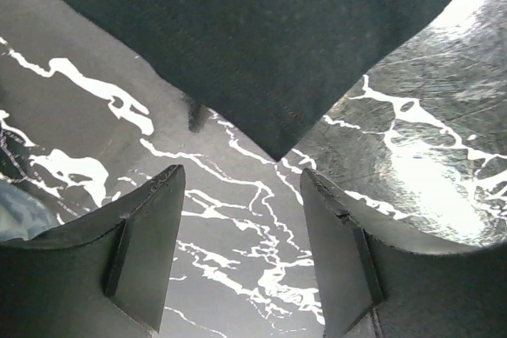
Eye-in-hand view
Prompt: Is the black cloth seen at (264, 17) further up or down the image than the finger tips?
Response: up

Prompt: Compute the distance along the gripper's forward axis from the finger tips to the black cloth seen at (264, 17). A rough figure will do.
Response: 4 centimetres

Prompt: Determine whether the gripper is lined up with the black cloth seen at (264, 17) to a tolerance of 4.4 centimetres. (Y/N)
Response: N

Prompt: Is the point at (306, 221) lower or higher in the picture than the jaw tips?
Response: lower

